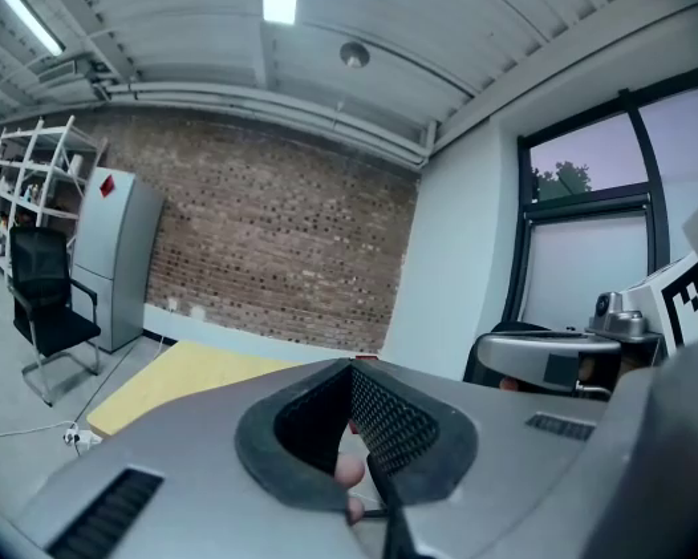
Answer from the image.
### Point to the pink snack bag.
I can't find the pink snack bag in this picture.

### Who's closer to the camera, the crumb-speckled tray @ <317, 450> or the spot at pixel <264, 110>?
I'd need a view that shows the crumb-speckled tray, and this one doesn't.

### Locate the table and estimate the distance from the camera (cm).
<179, 379>, 50 cm

